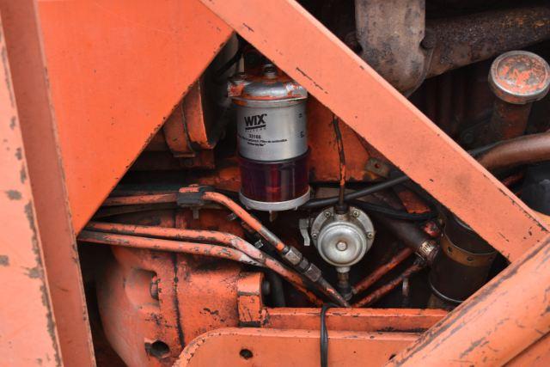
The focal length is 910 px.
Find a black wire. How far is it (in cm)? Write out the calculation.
Position in the image: (379, 186)
Edge pixels: (300, 207), (499, 142)
Apparent span = sqrt((499 - 300)**2 + (207 - 142)**2) = 209 px
Real span ~ 25.4 cm
Distance from the camera = focal length * real span / apparent span = 910 * 25.4 / 209 = 110.6 cm
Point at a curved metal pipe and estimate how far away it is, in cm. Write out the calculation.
Position in the image: (205, 237)
Edge pixels: (90, 222), (320, 301)
Apparent span = sqrt((320 - 90)**2 + (301 - 222)**2) = 243 px
Real span ~ 29.0 cm
Distance from the camera = focal length * real span / apparent span = 910 * 29.0 / 243 = 108.6 cm
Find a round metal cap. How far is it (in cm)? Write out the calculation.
Position in the image: (342, 243)
Edge pixels: (317, 240), (366, 247)
Apparent span = sqrt((366 - 317)**2 + (247 - 240)**2) = 49 px
Real span ~ 6.0 cm
Distance from the camera = focal length * real span / apparent span = 910 * 6.0 / 49 = 111.4 cm
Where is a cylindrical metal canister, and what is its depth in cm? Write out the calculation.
Position in the image: (271, 141)
Edge pixels: (265, 67), (278, 210)
Apparent span = sqrt((278 - 265)**2 + (210 - 67)**2) = 144 px
Real span ~ 16.4 cm
Distance from the camera = focal length * real span / apparent span = 910 * 16.4 / 144 = 103.6 cm
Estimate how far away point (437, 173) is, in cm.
89.8
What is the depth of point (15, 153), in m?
0.708
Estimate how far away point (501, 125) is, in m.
1.062
